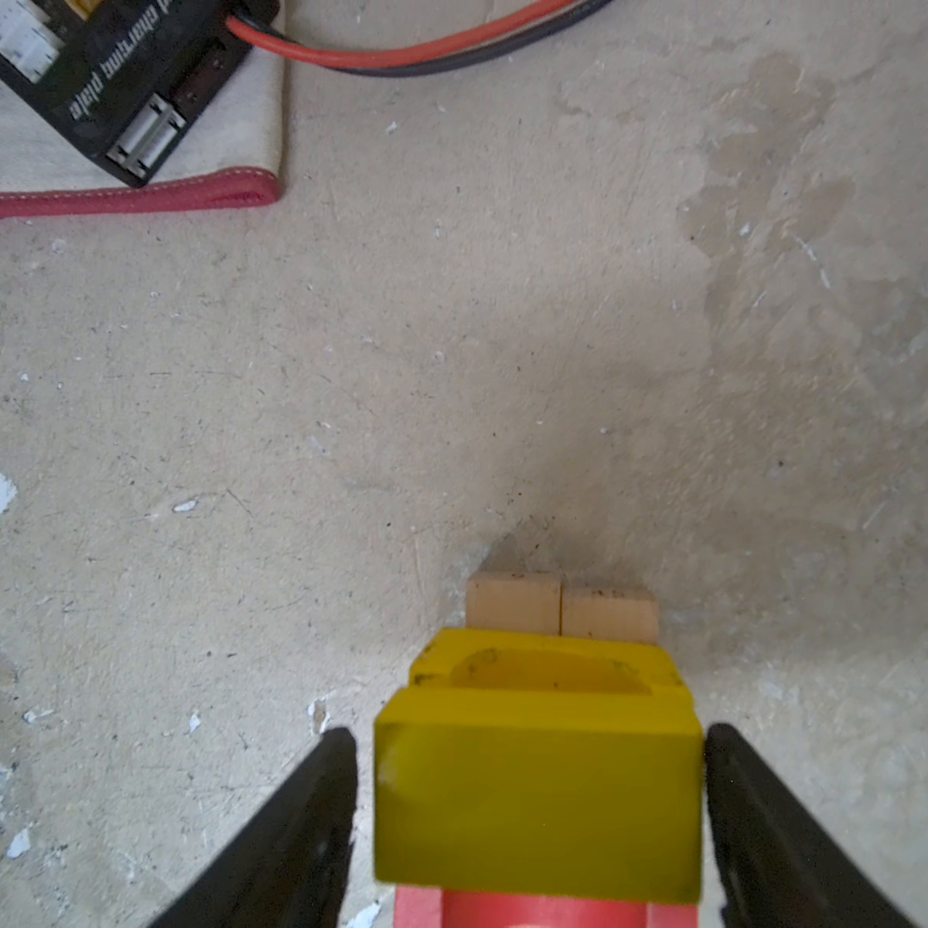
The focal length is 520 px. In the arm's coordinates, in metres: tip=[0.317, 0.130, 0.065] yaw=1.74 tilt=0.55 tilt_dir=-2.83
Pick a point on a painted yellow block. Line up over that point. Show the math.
Painted yellow block: pixel (537, 804)
Spot straight below the gripper: (521, 761)
Offset right in the picture ≈ 0.002 m
Offset up in the picture ≈ -0.004 m
Picture right, in the arm's axes = (cos(yaw), sin(yaw)) = (cos(1.74), sin(1.74)) = (-0.168, 0.986)
Picture up, in the arm's axes = (-sin(yaw), cos(yaw)) = (-0.986, -0.168)
Move = offset right × picture right + offset up × picture up = 0.002 × (-0.168, 0.986) + (-0.004) × (-0.986, -0.168) = (0.004, 0.003) m
New position = tip + move = (0.317, 0.130) + (0.004, 0.003) = (0.321, 0.133) m
Length of the move = √(0.004² + 0.003²) = 0.005 m
Already lined up (within 0.02 m)? 0.005 < 0.02, so yes
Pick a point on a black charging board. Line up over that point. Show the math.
Black charging board: pixel (131, 97)
Spot straight below the gripper: (521, 761)
Offset right in the picture ≈ -0.105 m
Offset up in the picture ≈ 0.144 m
Picture right, in the arm's axes = (cos(yaw), sin(yaw)) = (cos(1.74), sin(1.74)) = (-0.168, 0.986)
Picture up, in the arm's axes = (-sin(yaw), cos(yaw)) = (-0.986, -0.168)
Move = offset right × picture right + offset up × picture up = -0.105 × (-0.168, 0.986) + 0.144 × (-0.986, -0.168) = (-0.124, -0.128) m
New position = tip + move = (0.317, 0.130) + (-0.124, -0.128) = (0.193, 0.002) m
Length of the move = √((-0.124)² + (-0.128)²) = 0.178 m
Already lined up (within 0.02 m)? 0.178 ≥ 0.02, so no
